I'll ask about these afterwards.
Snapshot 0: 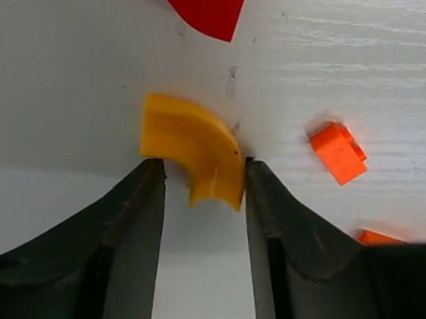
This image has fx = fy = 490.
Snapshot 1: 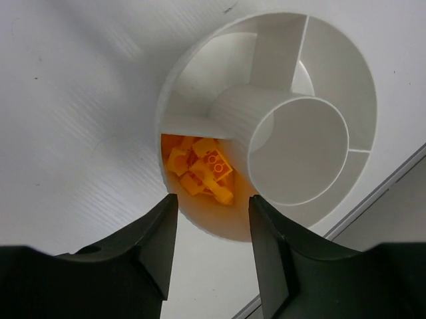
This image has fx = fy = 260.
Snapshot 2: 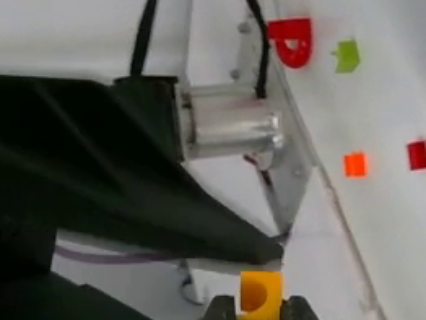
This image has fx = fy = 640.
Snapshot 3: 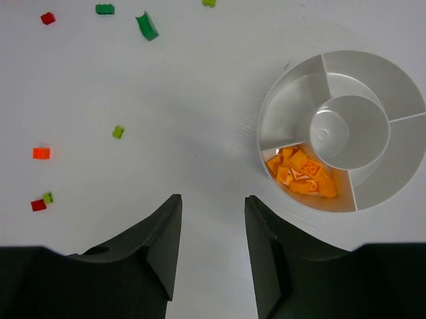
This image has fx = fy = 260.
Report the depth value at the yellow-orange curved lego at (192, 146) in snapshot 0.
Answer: 145 mm
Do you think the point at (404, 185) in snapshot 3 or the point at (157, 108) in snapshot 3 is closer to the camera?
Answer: The point at (404, 185) in snapshot 3
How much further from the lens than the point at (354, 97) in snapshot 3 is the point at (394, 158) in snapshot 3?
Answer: 34 mm
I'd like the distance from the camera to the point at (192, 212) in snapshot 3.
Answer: 360 mm
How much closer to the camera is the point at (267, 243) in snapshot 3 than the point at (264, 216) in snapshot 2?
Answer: 571 mm
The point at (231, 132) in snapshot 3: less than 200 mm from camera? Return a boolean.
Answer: False
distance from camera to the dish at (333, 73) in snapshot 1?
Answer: 198 mm
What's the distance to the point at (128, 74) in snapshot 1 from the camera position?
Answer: 213 mm
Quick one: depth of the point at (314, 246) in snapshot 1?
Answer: 76 mm
